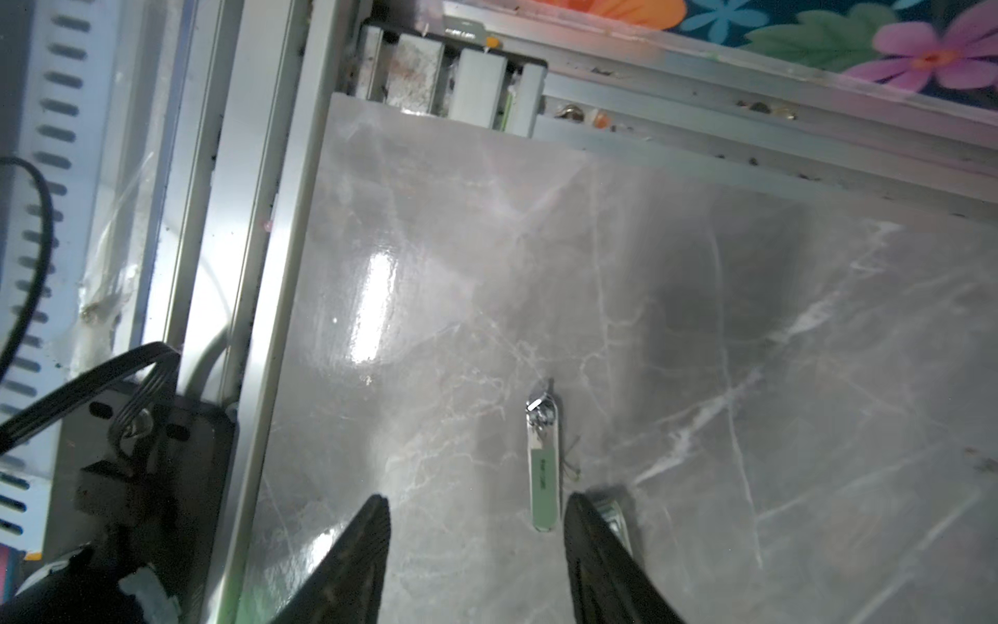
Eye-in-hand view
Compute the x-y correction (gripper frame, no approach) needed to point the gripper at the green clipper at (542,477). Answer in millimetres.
To line the gripper up with the green clipper at (542,477) in its own frame, it should move 26 millimetres right and 40 millimetres down.

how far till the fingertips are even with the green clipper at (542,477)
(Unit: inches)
Counting only the direction the gripper points, the green clipper at (542,477) is ahead of the jaw tips by 1.7 inches.

